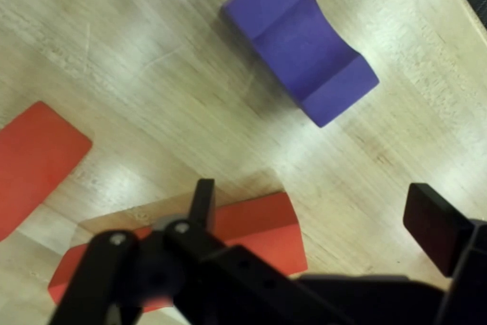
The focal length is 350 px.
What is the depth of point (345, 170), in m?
0.232
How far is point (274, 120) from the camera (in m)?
0.213
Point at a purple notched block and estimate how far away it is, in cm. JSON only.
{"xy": [304, 51], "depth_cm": 17.8}
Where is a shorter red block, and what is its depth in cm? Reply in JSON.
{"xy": [16, 174], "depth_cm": 17.3}
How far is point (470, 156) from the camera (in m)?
0.239
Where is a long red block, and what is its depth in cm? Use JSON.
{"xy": [271, 242], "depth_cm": 19.8}
